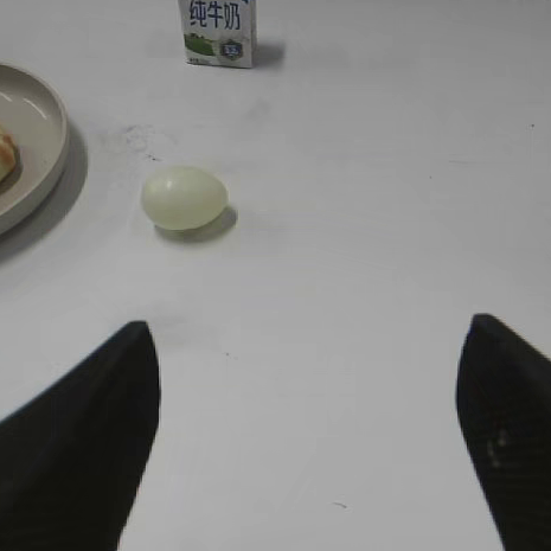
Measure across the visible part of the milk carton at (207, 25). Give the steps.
Physical size ≈ 6.7 cm
Opposite edges: (181, 25), (255, 25)
Size in the image = 255 - 181 = 74 px
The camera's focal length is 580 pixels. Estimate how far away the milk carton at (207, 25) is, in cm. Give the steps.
Depth = focal length × physical size / size in the image = 580 × 6.7 / 74 = 52.5 cm
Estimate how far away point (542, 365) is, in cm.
9.7
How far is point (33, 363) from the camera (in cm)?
34.9
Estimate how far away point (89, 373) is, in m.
0.095
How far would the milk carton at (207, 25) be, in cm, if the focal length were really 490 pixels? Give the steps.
Depth = focal length × physical size / size in the image = 490 × 6.7 / 74 = 44.4 cm
